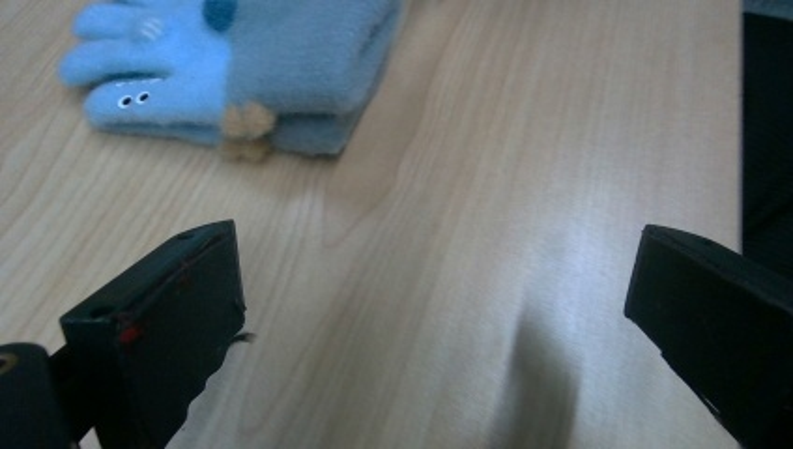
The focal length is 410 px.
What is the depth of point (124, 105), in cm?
14.2
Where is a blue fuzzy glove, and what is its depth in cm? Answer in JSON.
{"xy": [210, 72], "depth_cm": 13.8}
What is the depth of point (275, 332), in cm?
12.3
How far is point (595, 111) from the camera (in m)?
0.158
